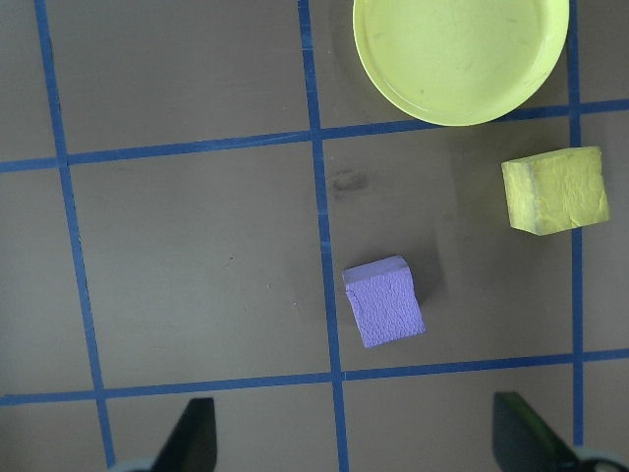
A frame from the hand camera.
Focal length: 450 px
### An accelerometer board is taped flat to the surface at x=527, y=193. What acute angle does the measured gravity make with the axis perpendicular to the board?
88°

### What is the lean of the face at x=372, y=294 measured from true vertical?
88°

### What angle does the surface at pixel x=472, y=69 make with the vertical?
87°

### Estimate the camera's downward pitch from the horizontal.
82°

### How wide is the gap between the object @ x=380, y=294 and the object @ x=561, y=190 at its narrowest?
10 centimeters

